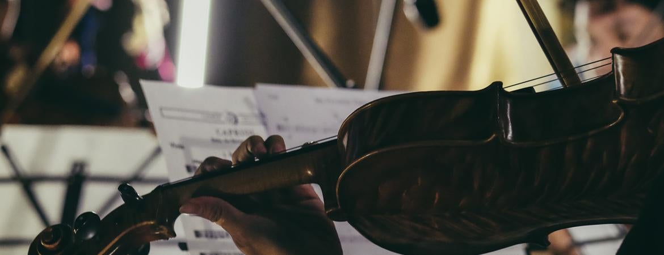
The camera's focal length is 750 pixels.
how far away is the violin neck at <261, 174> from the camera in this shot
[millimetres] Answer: 556 mm
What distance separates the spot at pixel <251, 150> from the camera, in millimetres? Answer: 598 mm
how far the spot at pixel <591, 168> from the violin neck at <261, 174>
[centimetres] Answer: 23.3 cm
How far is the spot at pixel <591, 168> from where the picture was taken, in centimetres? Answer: 50.9 cm
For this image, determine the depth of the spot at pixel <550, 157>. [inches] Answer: 20.1 in
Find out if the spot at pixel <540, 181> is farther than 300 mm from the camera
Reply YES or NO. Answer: YES
